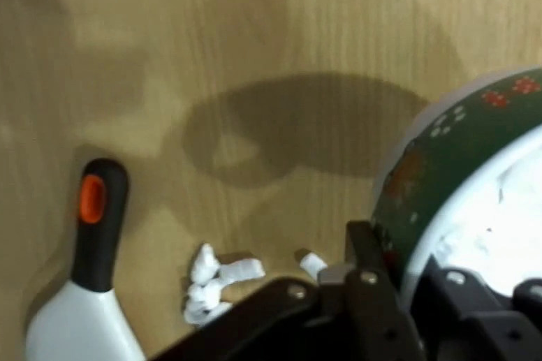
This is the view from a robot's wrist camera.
To fit around the handle, the fingers should spread 3.2 cm.
Seen from the camera, the handle lies at a depth of 36.9 cm.
